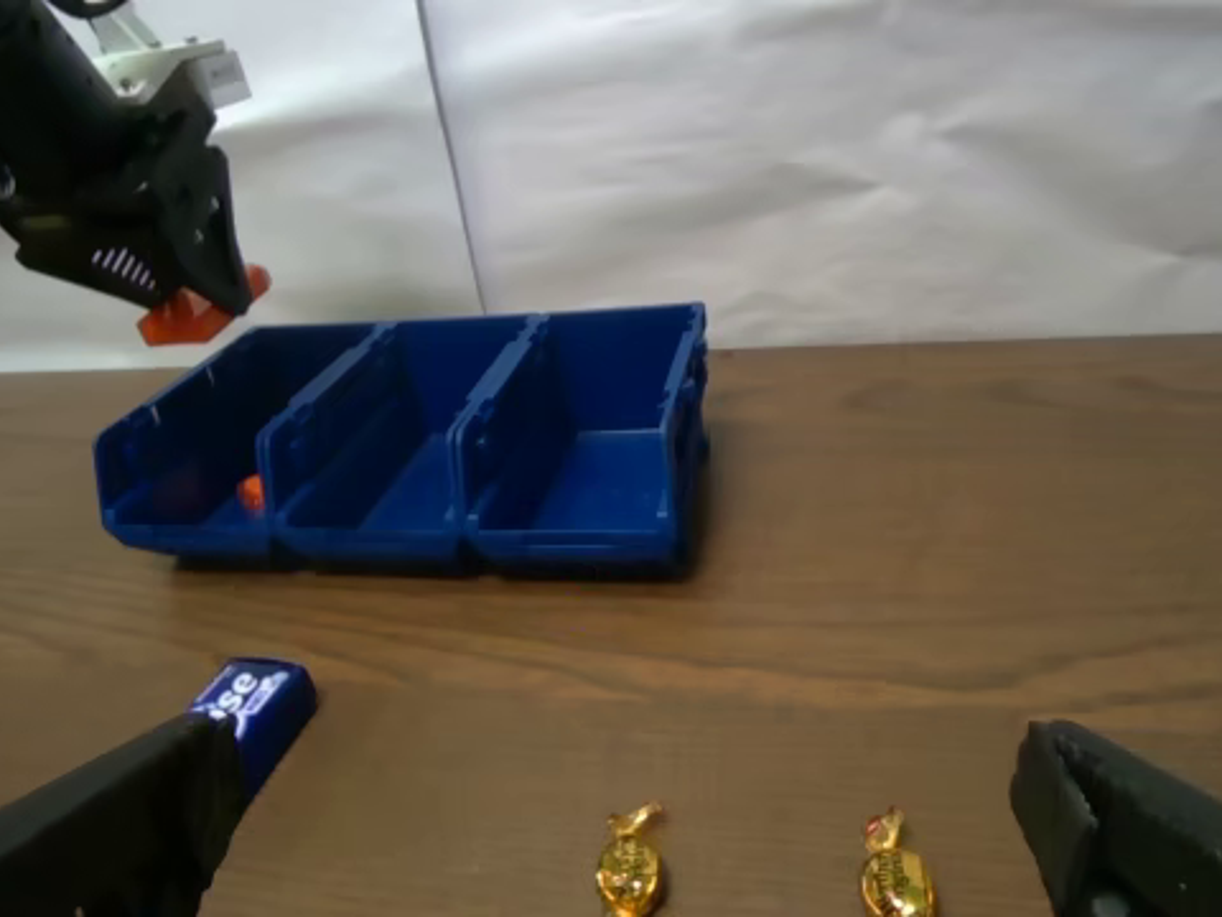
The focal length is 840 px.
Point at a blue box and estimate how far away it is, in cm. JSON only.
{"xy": [258, 701], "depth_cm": 32.3}
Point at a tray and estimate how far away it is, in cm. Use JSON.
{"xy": [568, 472], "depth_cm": 48.3}
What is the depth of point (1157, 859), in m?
0.076
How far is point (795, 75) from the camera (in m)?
0.510
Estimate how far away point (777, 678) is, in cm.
33.4
